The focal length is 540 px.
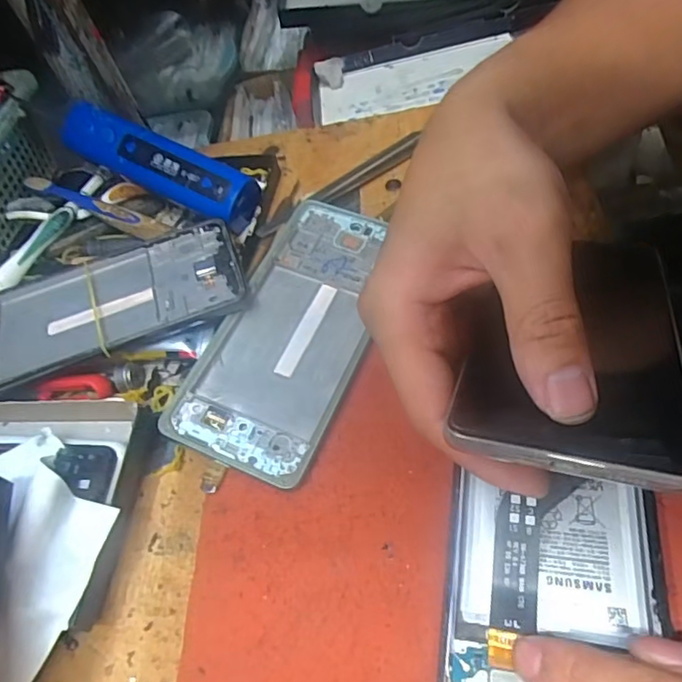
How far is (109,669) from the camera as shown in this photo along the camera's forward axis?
0.22m

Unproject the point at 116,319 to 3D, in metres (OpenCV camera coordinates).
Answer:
(-0.121, -0.012, 0.293)

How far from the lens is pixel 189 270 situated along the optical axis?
0.31 metres

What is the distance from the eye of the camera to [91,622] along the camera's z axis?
23.6cm

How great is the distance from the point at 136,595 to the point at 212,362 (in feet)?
0.36

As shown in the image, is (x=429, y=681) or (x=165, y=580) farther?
(x=165, y=580)

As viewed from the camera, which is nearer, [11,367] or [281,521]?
[281,521]

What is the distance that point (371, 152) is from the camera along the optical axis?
38.2 cm

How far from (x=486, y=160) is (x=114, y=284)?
22.1cm

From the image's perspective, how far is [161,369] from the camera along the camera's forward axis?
30.5 cm

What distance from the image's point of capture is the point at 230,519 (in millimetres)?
247

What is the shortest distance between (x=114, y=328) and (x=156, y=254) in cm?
5.5

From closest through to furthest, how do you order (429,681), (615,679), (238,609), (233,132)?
(615,679), (429,681), (238,609), (233,132)

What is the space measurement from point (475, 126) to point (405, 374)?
9.2cm

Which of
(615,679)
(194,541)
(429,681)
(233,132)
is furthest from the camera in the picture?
(233,132)

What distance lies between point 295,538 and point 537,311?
0.462 ft

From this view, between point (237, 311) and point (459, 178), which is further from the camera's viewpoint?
point (237, 311)

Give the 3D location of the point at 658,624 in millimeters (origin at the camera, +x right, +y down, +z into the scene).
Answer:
(108, 96, 184)

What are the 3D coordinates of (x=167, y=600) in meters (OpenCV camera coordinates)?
(-0.076, 0.113, 0.237)

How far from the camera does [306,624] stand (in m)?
0.21

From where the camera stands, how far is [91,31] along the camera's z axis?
0.34 metres

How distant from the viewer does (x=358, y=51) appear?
480 millimetres
